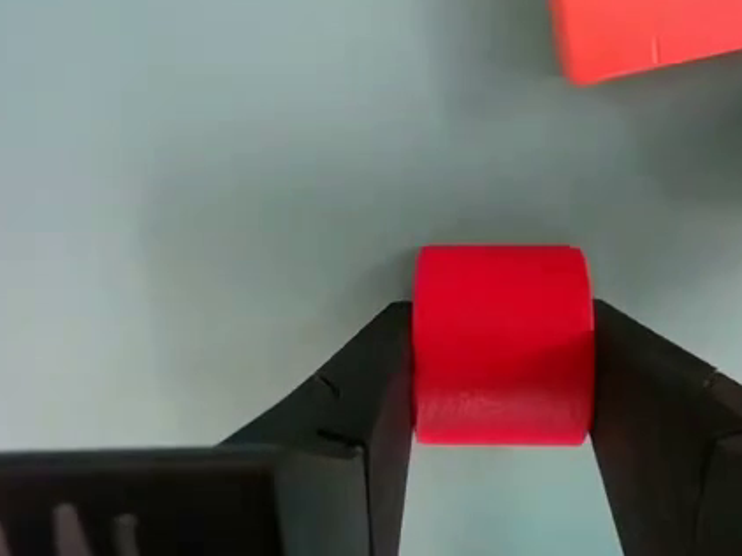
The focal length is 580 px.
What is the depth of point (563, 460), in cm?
11.7
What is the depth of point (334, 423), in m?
0.06
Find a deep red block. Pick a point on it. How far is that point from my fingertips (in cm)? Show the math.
Where the fingertips would meet: pixel (510, 336), depth ≈ 10.9 cm
Deep red block: pixel (501, 329), depth ≈ 8.8 cm
Ahead = object depth - fingertip depth = 8.8 - 10.9 = -2.1 cm
Right of the fingertips ≈ -0.3 cm
Down from the fingertips ≈ -0.4 cm
Total distance = √(ahead² + right² + down²) = √((-2.1)² + (-0.3)² + (-0.4)²) = 2.2 cm
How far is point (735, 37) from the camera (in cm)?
7.8
